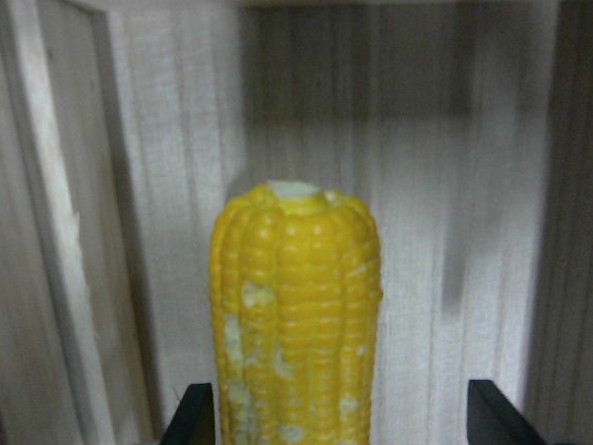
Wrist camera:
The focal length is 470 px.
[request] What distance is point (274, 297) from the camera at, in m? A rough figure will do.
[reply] about 0.11 m
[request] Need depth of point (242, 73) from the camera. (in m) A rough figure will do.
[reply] about 0.14 m
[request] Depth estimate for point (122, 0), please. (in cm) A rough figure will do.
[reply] about 12 cm
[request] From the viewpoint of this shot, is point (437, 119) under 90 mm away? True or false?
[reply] false
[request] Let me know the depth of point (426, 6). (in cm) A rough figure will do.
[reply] about 14 cm
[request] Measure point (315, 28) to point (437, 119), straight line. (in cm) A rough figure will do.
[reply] about 5 cm
